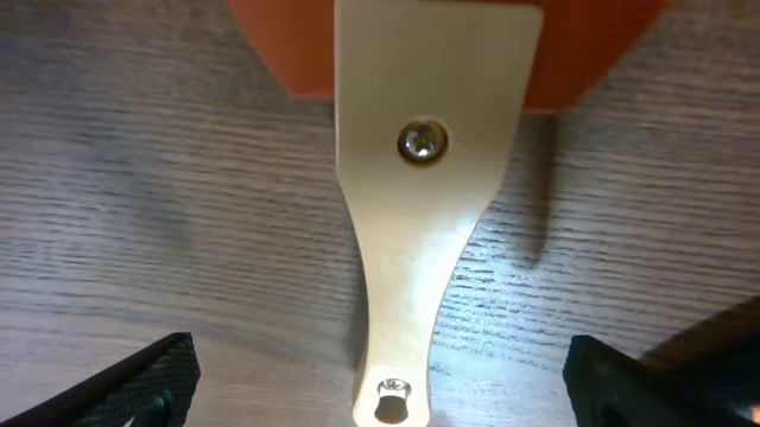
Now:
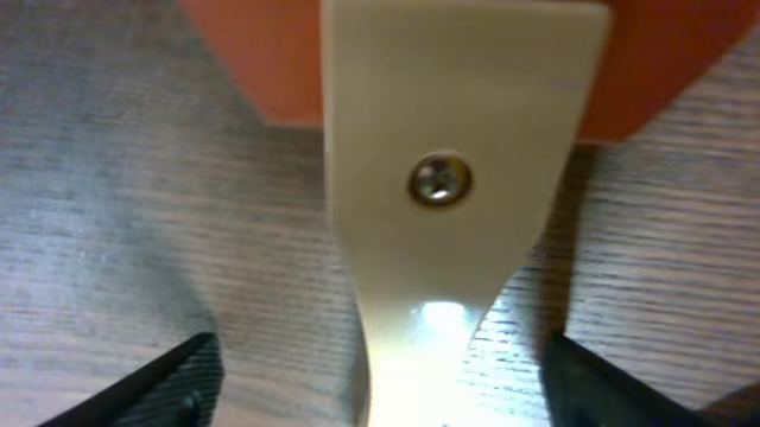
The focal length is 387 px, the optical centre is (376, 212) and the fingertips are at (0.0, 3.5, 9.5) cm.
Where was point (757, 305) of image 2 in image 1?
[690, 255]
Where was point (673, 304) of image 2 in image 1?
[621, 254]
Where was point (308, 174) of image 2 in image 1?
[318, 141]
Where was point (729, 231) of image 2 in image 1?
[662, 190]
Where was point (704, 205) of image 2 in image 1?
[641, 168]
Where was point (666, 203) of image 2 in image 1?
[610, 166]
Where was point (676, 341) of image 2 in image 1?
[625, 287]
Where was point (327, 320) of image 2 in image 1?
[331, 270]
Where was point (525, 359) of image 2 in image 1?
[500, 305]
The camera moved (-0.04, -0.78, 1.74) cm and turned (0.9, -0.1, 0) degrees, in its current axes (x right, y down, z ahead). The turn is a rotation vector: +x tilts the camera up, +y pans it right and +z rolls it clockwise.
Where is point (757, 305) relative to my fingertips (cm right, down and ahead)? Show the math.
Same point in image 1: (690, 255)
Lens distortion: small
Corrected for the turn = (690, 255) rotated by (-0.9, 0.1, 0) degrees = (692, 261)
Shift in x = 692 − 757 = -65 px
Pixels from centre = 692 − 376 = 316 px
Depth = (focal length × move right − pixels from centre × move ahead) ÷ shift = (387 × (-0.04) − 316 × 1.74) ÷ (-65) = (-15.48 − 549.84) ÷ (-65) = -565.32 ÷ (-65) = 8.7 cm
Right of the camera = (x − centre x) × depth ÷ focal length = (757 − 376) × 8.7 ÷ 387 = 8.6 cm
Down from the camera = (y − centre y) × depth ÷ focal length = (305 − 212) × 8.7 ÷ 387 = 2.1 cm
From the fingertips = (right, down, depth) − fingertips = (8.6, 2.1, 8.7) − (0.0, 3.5, 9.5) = (8.6, -1.4, -0.8) cm
Would closing now pinch that exact spot? no
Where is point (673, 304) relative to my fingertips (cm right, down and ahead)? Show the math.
Same point in image 1: (621, 254)
Lens distortion: small
Corrected for the turn = (621, 254) rotated by (-0.9, 0.1, 0) degrees = (622, 260)
Shift in x = 622 − 673 = -51 px
Pixels from centre = 622 − 376 = 246 px
Depth = (focal length × move right − pixels from centre × move ahead) ÷ shift = (387 × (-0.04) − 246 × 1.74) ÷ (-51) = (-15.48 − 428.04) ÷ (-51) = -443.52 ÷ (-51) = 8.7 cm
Right of the camera = (x − centre x) × depth ÷ focal length = (673 − 376) × 8.7 ÷ 387 = 6.7 cm
Down from the camera = (y − centre y) × depth ÷ focal length = (304 − 212) × 8.7 ÷ 387 = 2.1 cm
From the fingertips = (right, down, depth) − fingertips = (6.7, 2.1, 8.7) − (0.0, 3.5, 9.5) = (6.7, -1.4, -0.8) cm
Would closing now pinch that exact spot? no
